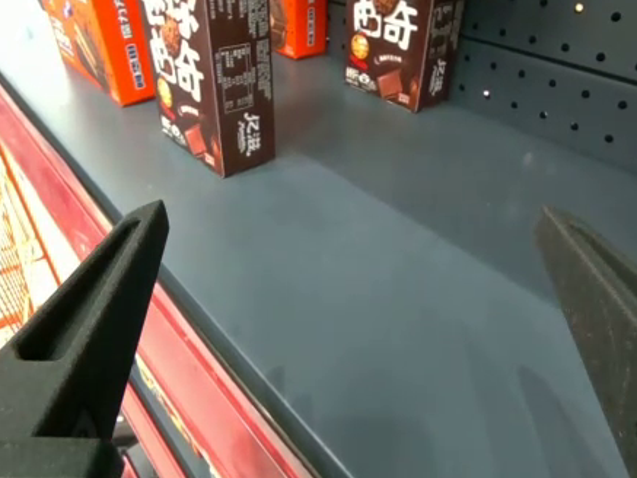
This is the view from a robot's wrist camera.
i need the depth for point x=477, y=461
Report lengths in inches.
7.4 in
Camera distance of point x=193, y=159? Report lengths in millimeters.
382 mm
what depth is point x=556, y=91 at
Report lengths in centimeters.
40.0 cm
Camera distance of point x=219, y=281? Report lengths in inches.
10.8 in
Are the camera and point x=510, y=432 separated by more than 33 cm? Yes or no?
No
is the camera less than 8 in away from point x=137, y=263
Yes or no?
Yes
